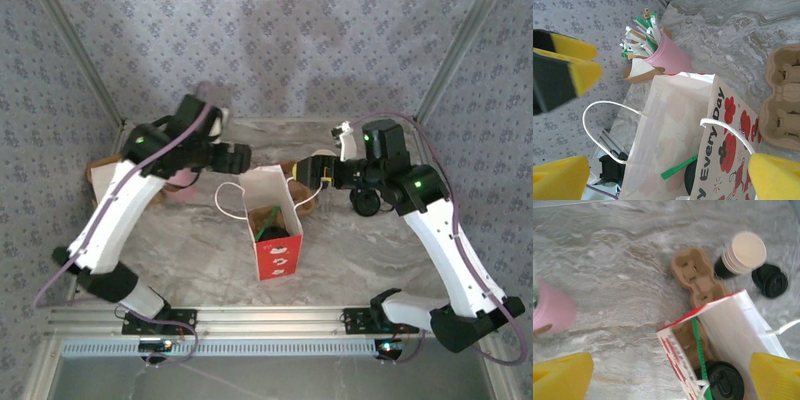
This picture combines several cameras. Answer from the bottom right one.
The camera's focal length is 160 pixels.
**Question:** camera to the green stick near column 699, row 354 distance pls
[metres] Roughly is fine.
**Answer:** 0.34 metres.

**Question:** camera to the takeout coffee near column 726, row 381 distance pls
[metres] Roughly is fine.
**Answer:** 0.30 metres.

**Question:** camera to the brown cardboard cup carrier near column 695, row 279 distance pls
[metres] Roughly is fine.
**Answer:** 0.44 metres.

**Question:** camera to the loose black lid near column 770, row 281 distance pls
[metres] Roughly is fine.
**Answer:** 0.48 metres.

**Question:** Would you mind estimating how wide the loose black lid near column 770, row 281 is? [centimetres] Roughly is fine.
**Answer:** 8 centimetres.

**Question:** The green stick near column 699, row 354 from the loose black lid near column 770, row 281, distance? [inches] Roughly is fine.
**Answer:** 13 inches.

